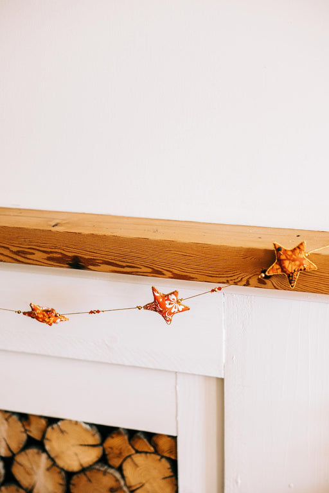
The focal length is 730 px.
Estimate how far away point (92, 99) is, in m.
1.194
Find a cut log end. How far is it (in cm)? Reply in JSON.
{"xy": [73, 445], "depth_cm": 143.2}
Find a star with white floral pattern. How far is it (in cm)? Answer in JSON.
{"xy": [166, 304], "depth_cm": 114.9}
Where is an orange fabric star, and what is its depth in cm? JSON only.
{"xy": [290, 262], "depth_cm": 107.4}
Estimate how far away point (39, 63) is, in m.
1.202
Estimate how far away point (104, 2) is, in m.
1.153
